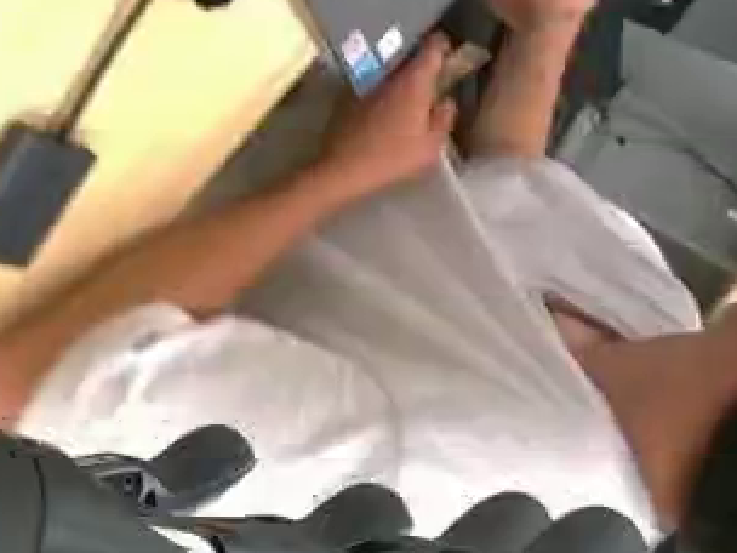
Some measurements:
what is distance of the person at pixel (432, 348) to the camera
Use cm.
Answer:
I'd estimate 62.3 centimetres.
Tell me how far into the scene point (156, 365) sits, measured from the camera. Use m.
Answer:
0.541 metres.
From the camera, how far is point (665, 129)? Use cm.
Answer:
Its depth is about 262.4 centimetres.
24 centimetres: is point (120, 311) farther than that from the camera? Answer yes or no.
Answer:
Yes.
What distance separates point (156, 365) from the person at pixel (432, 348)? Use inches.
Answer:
Somewhere around 6.6 inches.
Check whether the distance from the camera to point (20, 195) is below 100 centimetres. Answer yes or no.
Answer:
Yes.
